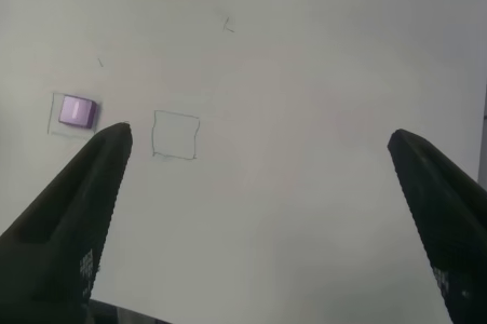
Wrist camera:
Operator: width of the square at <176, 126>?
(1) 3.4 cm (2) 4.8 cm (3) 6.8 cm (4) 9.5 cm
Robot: (2) 4.8 cm
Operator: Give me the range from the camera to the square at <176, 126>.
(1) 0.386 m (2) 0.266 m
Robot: (1) 0.386 m
